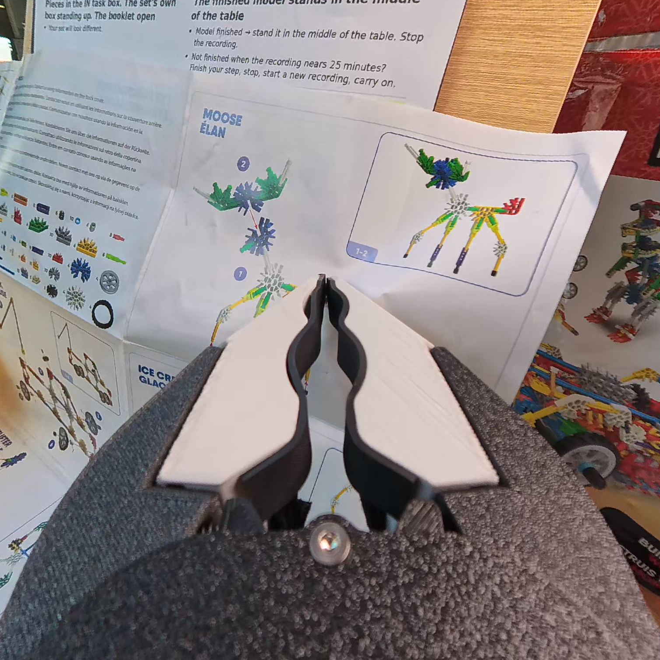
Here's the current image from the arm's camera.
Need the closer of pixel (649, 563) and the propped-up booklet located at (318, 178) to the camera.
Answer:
The propped-up booklet located at (318, 178)
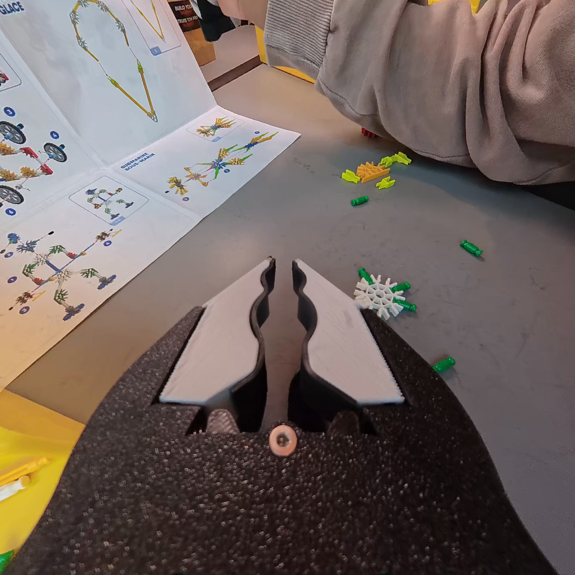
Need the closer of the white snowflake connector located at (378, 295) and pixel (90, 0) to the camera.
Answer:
The white snowflake connector located at (378, 295)
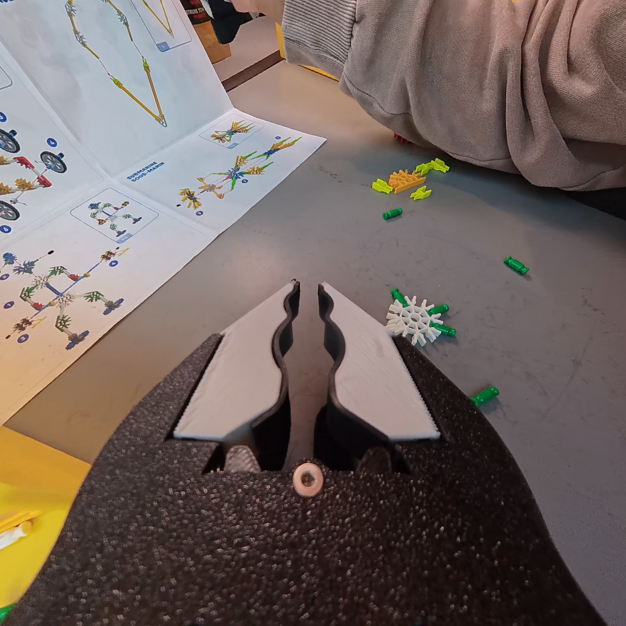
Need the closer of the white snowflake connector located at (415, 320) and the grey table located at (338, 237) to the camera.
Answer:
The white snowflake connector
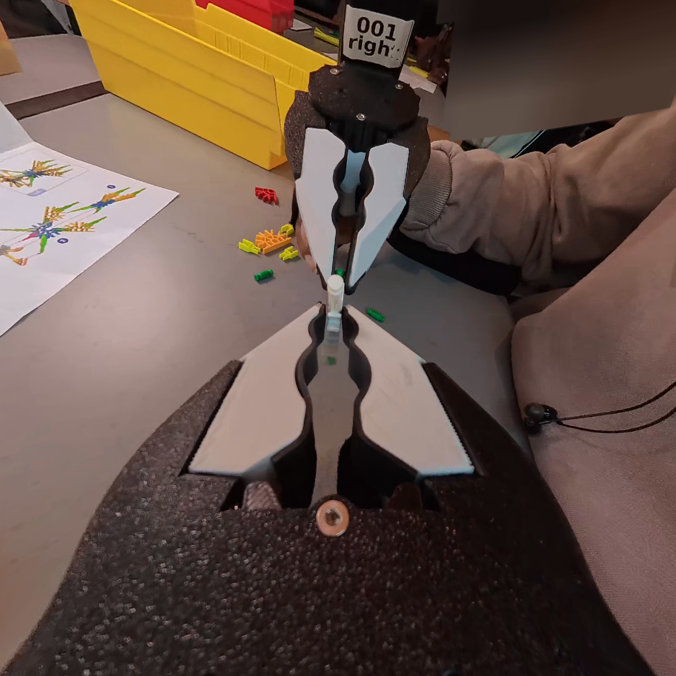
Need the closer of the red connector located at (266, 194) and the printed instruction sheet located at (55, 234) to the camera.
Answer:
The printed instruction sheet
